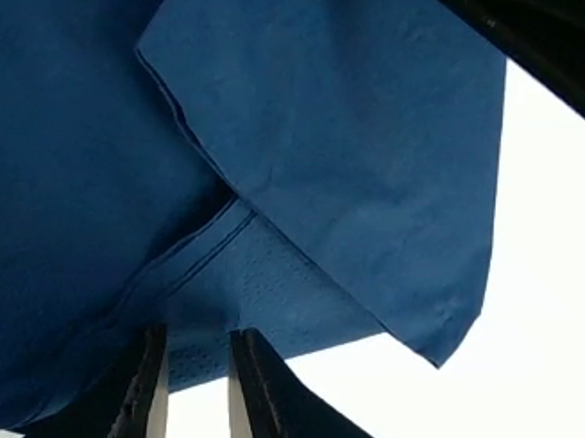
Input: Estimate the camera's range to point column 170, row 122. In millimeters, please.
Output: 133
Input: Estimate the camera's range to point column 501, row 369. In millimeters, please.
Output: 210
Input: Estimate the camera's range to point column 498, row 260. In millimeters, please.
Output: 197
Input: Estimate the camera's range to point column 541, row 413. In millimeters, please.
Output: 225
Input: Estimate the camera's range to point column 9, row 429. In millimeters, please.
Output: 131
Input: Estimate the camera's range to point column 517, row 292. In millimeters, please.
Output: 205
